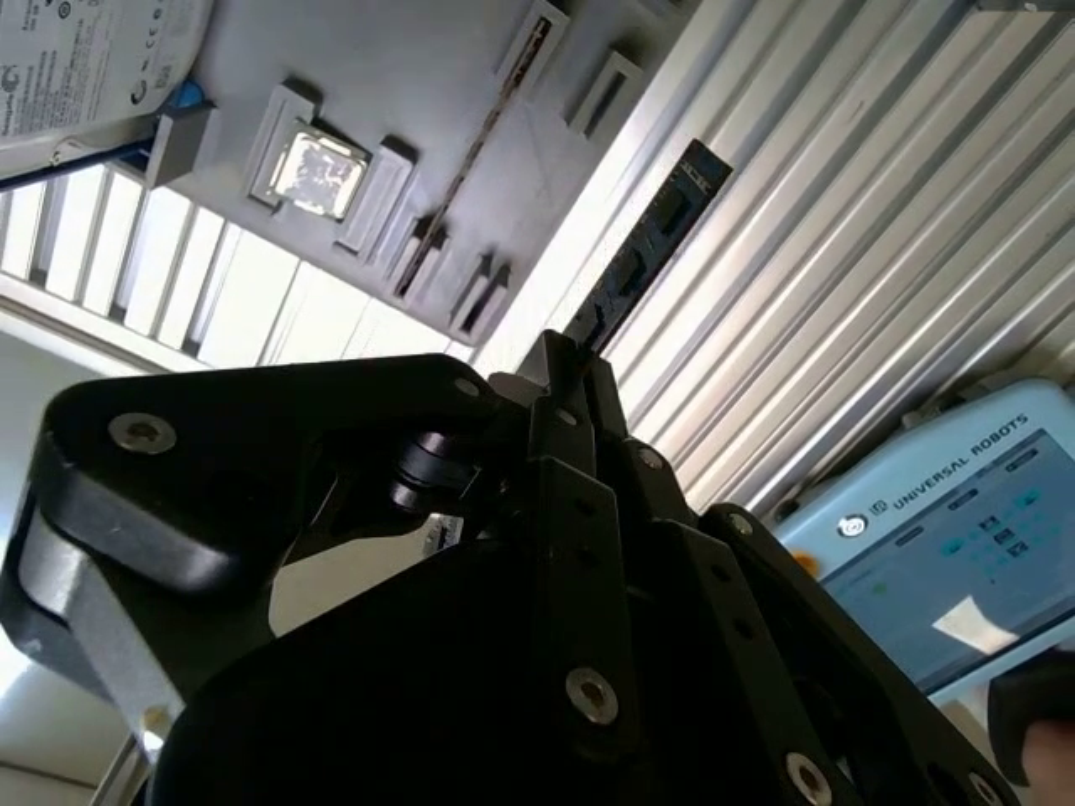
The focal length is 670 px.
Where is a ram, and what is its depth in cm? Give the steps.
Location: (654, 237)
Endpoints: (581, 341), (712, 155)
Size in the image = √((712 - 581)² + (341 - 155)²) = 228 px
Actual size ≈ 4.9 cm
Distance from the camera = focal length · actual size / size in the image = 670 · 4.9 / 228 = 14.4 cm
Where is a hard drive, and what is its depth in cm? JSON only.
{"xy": [84, 68], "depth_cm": 21.0}
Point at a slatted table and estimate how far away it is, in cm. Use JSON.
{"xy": [872, 254], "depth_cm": 33.5}
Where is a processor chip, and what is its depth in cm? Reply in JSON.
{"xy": [319, 167], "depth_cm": 29.7}
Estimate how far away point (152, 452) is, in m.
0.07
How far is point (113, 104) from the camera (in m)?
0.24
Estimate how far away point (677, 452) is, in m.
0.40
